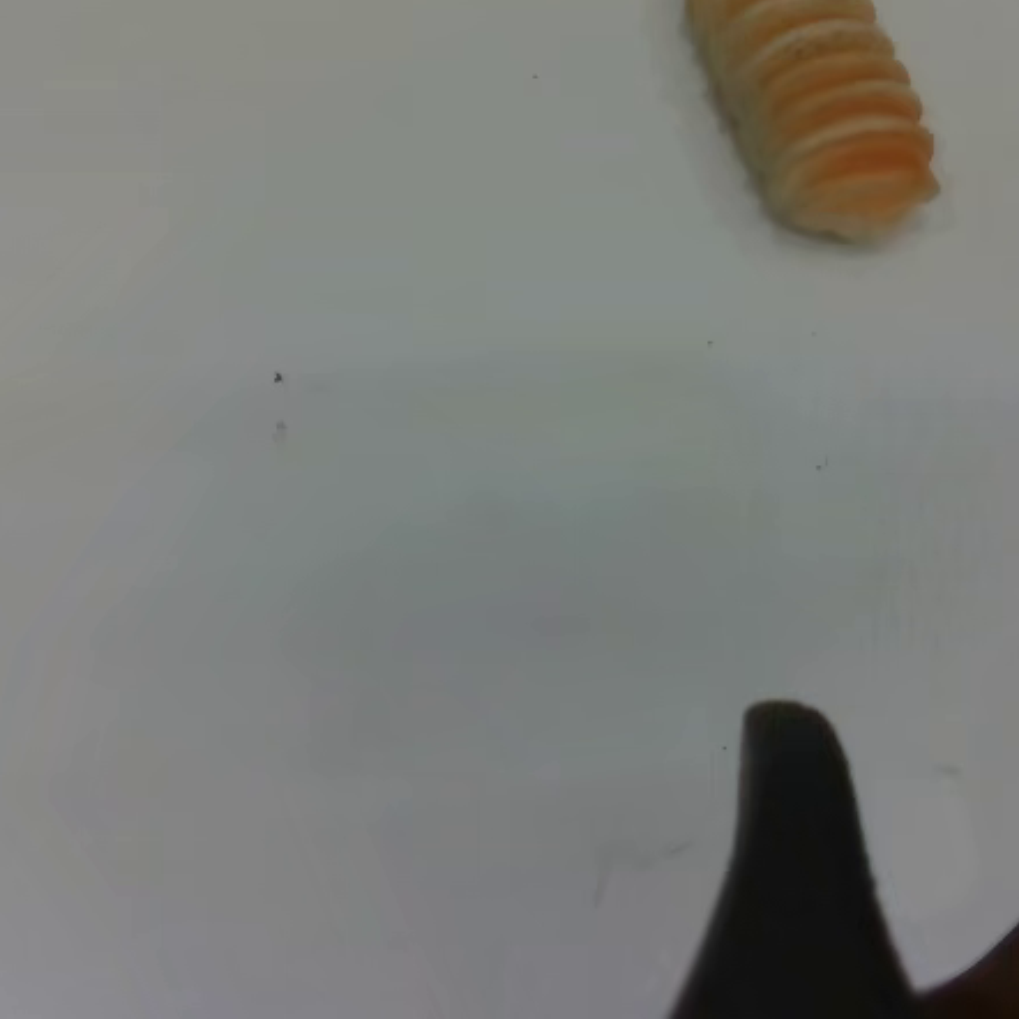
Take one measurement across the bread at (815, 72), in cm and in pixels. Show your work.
Physical size ≈ 6.3 cm
Edges: (726, 116), (886, 38)
Size in the image = sqrt((886 - 726)^2 + (116 - 38)^2) = 178 px
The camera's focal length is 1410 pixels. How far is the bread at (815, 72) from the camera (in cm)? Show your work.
Depth = focal length * physical size / size in the image = 1410 * 6.3 / 178 = 49.9 cm
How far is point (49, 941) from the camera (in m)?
0.416
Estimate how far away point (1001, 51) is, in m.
0.564
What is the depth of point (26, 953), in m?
0.415
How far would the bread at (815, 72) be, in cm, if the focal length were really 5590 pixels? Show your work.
Depth = focal length * physical size / size in the image = 5590 * 6.3 / 178 = 197.8 cm
